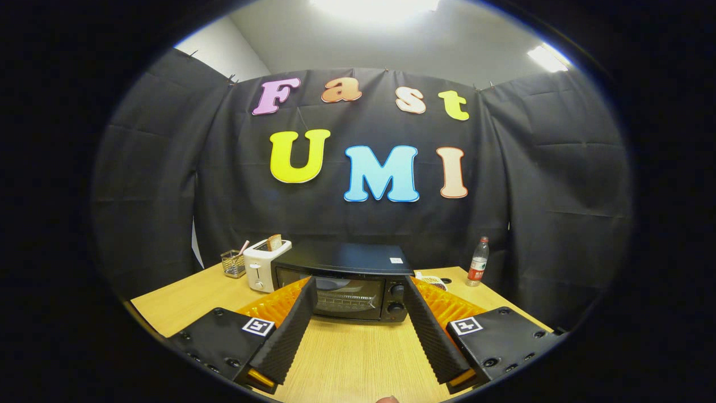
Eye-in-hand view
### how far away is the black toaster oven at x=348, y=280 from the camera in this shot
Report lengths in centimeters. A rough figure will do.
35

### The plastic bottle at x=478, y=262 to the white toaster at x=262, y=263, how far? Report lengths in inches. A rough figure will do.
27

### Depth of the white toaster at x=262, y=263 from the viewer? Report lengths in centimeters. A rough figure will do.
45

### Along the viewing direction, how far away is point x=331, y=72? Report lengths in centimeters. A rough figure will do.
95

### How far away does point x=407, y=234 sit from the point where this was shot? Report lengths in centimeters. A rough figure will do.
87

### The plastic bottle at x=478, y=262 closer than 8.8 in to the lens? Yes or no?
No

